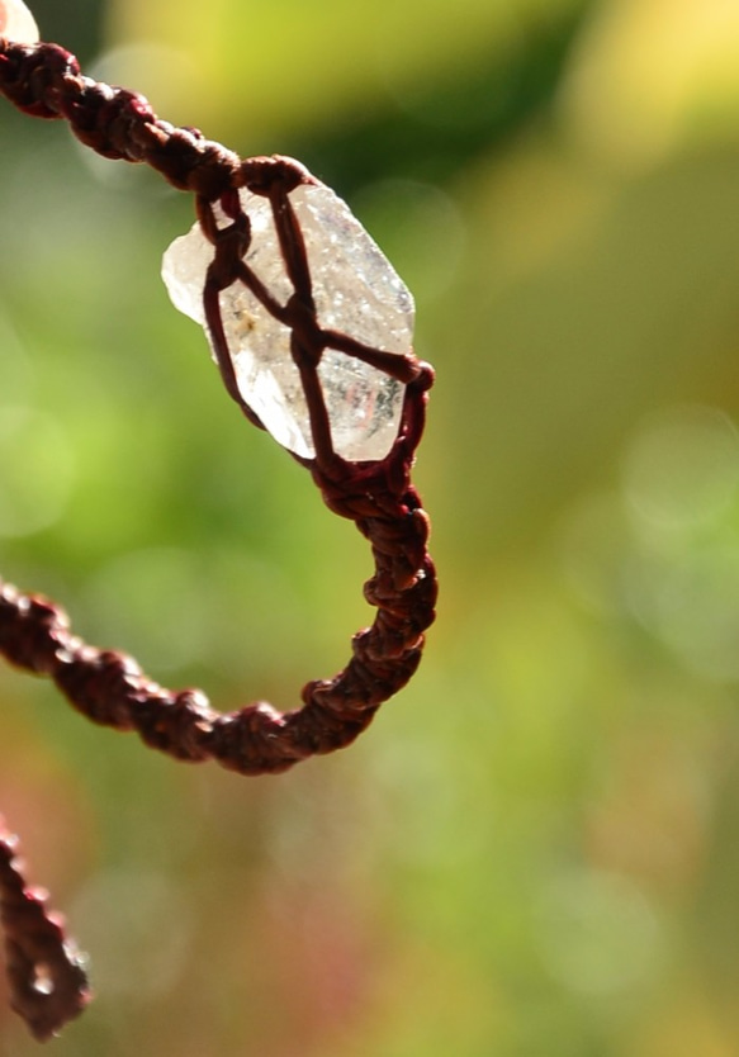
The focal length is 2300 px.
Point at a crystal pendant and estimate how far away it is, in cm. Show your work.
Pixel: (337, 308)
Edges: (241, 192), (383, 458)
Span in the image = sqrt((383 - 241)**2 + (458 - 192)**2) = 302 px
Actual span ~ 1.6 cm
Distance from the camera = focal length * actual span / span in the image = 2300 * 1.6 / 302 = 12.2 cm
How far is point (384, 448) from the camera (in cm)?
12.1
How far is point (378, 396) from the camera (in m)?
0.122
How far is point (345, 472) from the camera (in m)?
0.121
